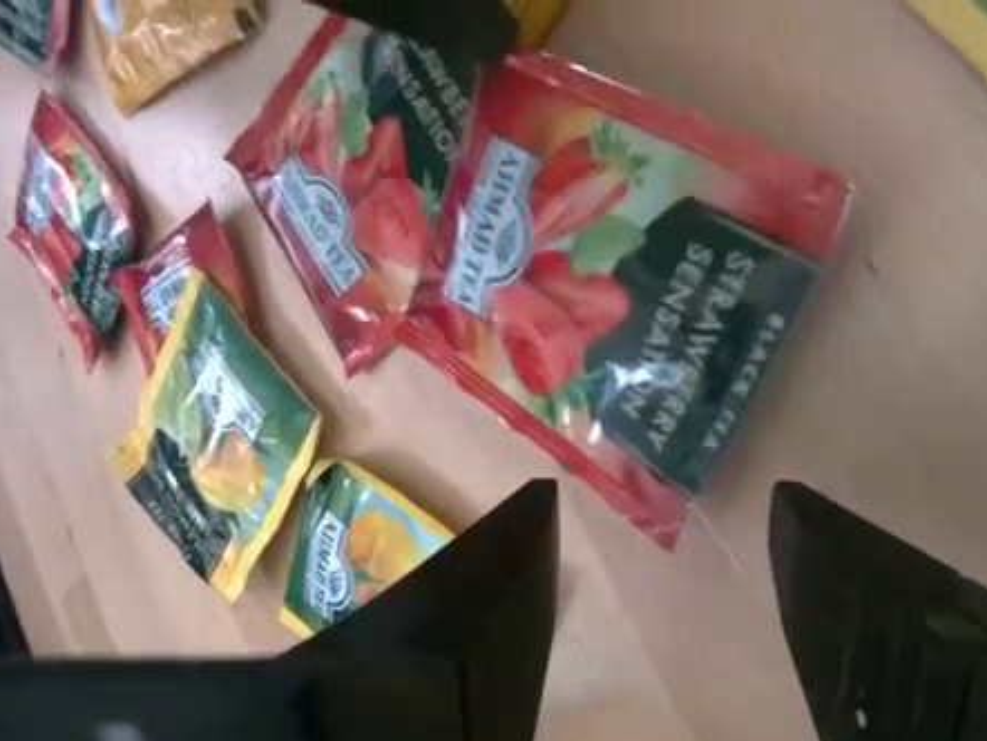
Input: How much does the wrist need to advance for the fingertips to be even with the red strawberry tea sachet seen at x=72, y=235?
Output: Around 0.150 m to go.
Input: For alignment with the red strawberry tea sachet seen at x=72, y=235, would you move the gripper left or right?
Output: Going by the photo, left.
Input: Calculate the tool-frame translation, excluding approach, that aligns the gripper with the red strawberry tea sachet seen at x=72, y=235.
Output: Go 0.188 m to the left and 0.023 m up.
